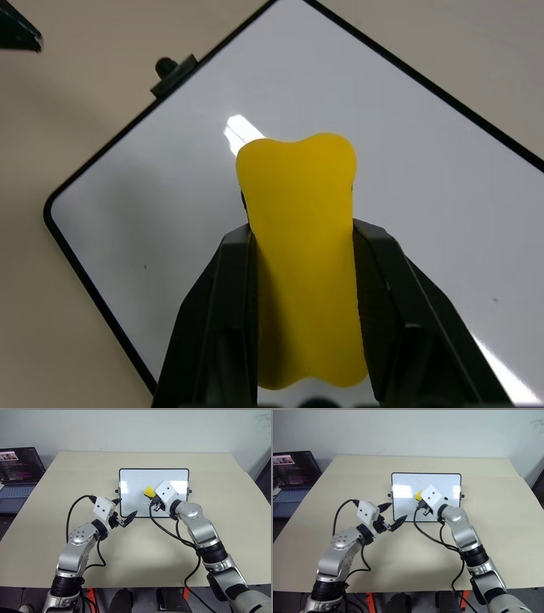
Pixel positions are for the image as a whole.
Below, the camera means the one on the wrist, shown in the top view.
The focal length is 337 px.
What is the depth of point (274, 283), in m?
0.088
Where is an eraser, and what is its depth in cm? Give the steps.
Position in the image: (299, 281)
Edges: (294, 140), (307, 377)
Apparent span = sqrt((307 - 294)**2 + (377 - 140)**2) = 237 px
Real span ~ 6.4 cm
Depth = focal length * real span / apparent span = 337 * 6.4 / 237 = 9.1 cm
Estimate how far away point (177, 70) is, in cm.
19.1
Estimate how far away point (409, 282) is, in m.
0.068
